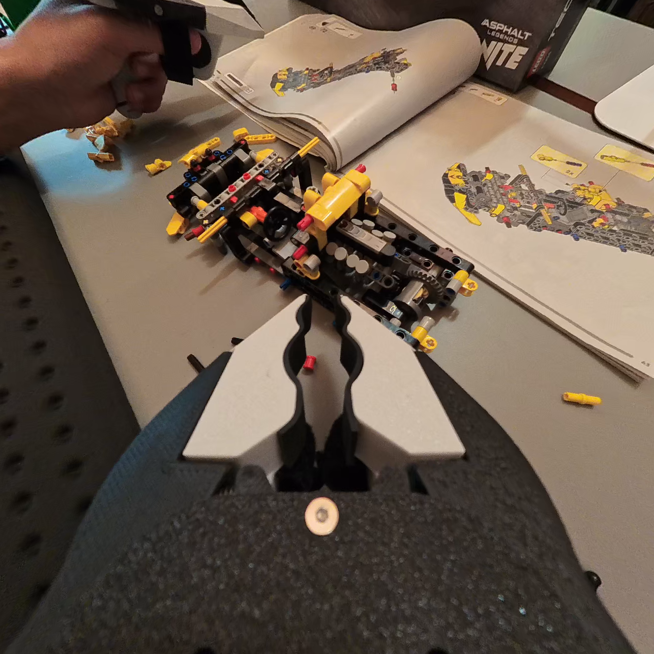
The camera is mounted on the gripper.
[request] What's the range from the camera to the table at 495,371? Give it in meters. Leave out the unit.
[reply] 0.169
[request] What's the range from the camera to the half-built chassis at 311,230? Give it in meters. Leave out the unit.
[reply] 0.159
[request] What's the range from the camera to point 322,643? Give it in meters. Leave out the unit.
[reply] 0.037
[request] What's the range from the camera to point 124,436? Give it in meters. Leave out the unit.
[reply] 0.156
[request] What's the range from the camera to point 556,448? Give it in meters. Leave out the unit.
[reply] 0.150
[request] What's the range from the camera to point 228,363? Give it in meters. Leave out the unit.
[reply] 0.090
